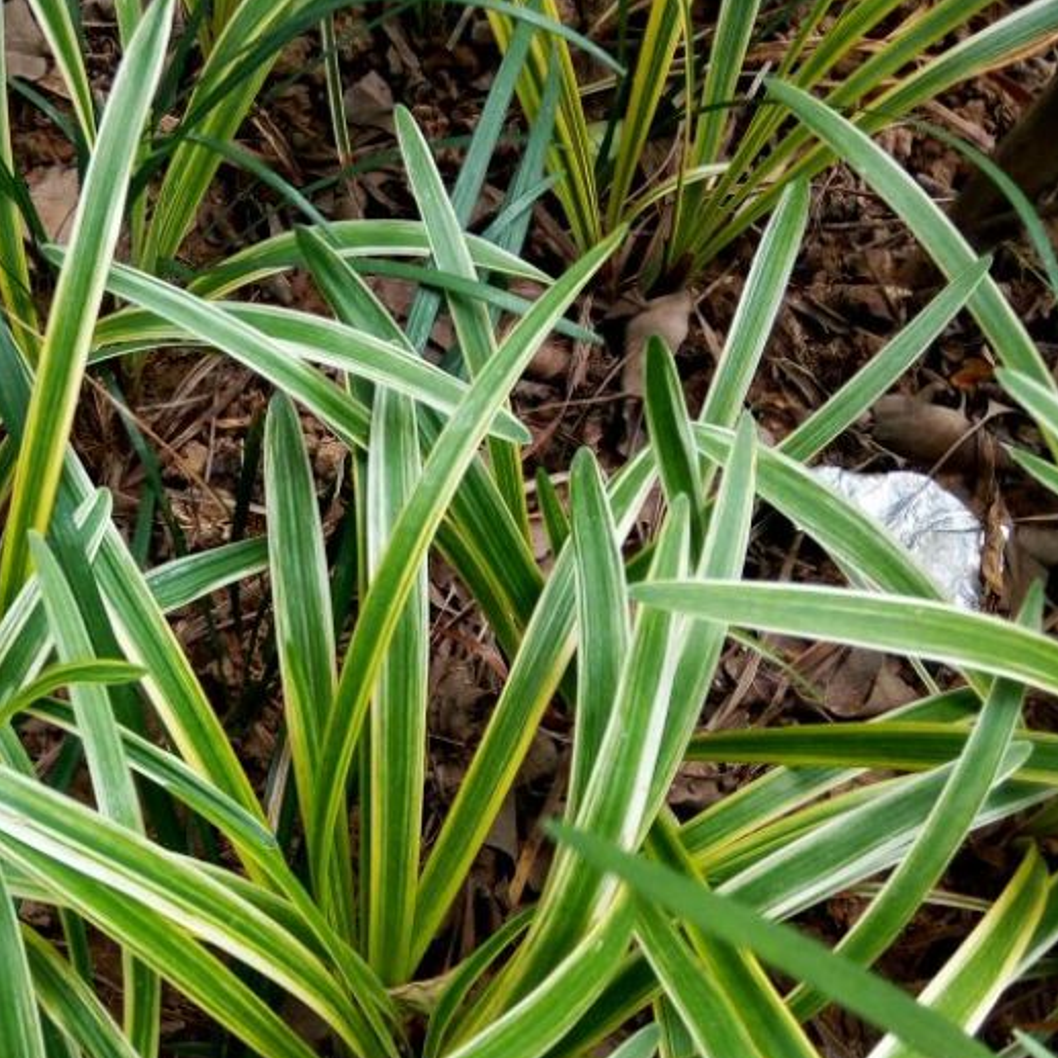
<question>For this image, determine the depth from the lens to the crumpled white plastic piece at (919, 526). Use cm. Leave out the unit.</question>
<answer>65.8</answer>
